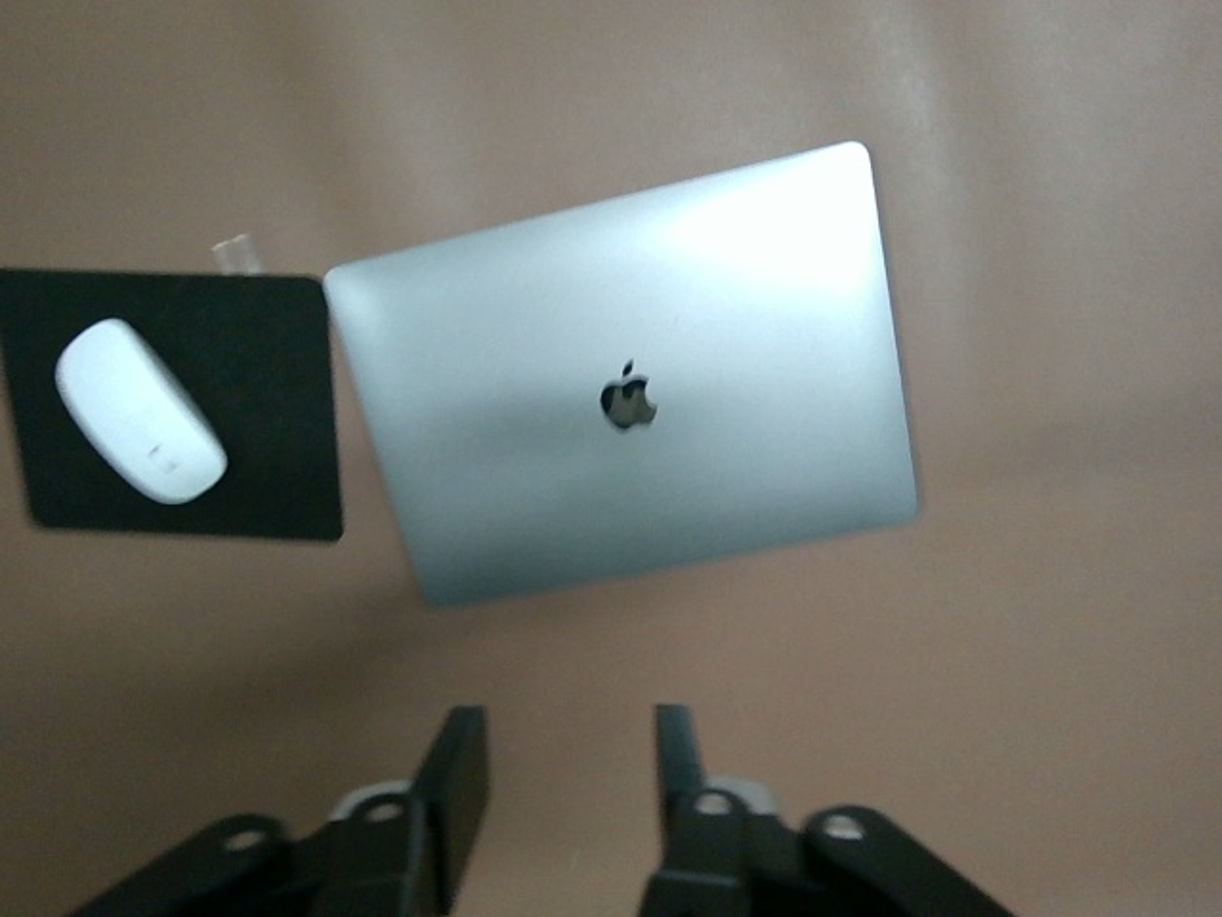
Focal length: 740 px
Q: I'm about to grab the laptop at pixel 646,381. How wide is it?
A: roughly 21.0 cm
Q: From the image, estimate how long the laptop at pixel 646,381 really is.
A: It measures roughly 30.2 cm.
Q: What is the depth value of the laptop at pixel 646,381?
A: It's about 41.9 cm away.
